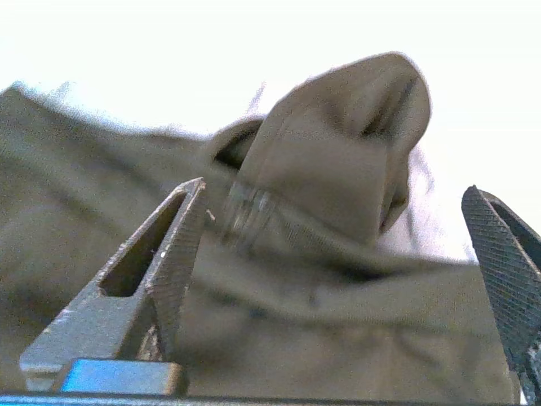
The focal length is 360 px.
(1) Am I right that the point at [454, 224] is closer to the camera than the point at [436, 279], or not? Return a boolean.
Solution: False
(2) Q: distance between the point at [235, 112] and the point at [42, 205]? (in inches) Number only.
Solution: 7.6
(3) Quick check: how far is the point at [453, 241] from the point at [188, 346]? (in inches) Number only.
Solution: 10.4
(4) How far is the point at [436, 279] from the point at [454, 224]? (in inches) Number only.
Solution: 3.8
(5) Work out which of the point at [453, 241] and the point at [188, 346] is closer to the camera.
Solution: point at [188, 346]
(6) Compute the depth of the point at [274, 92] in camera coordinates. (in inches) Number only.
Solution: 15.7
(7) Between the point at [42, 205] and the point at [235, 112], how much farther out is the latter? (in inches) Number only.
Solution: 3.6
